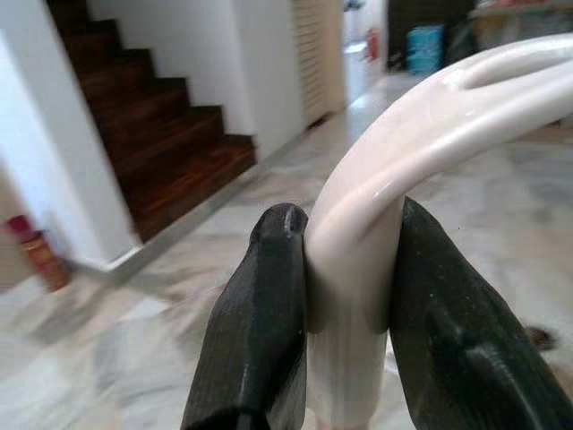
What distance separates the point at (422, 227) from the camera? 7.1 cm.
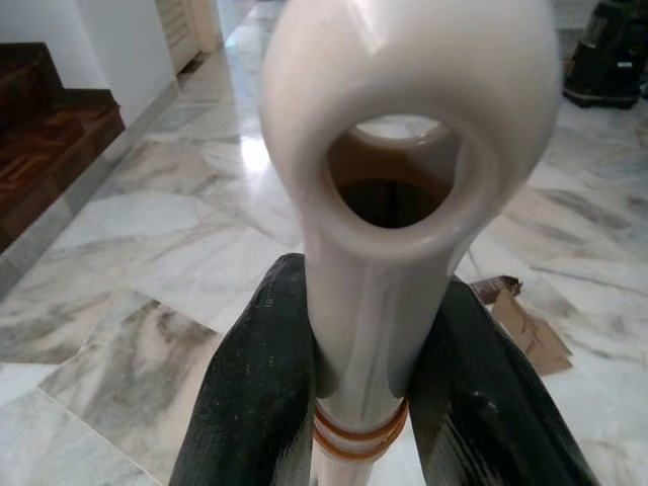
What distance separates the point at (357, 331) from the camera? 6.3 cm.
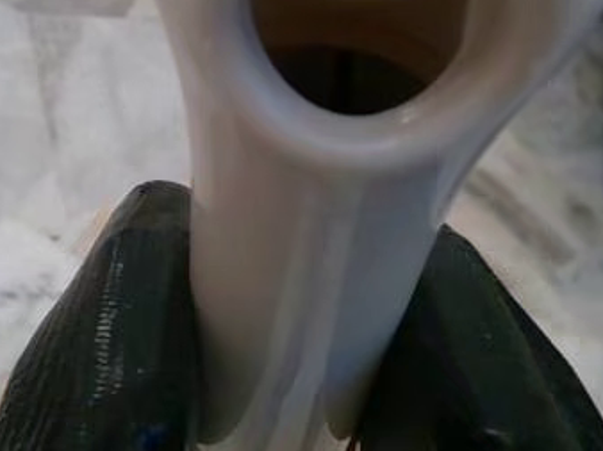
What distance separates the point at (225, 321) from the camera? 6.7 cm.
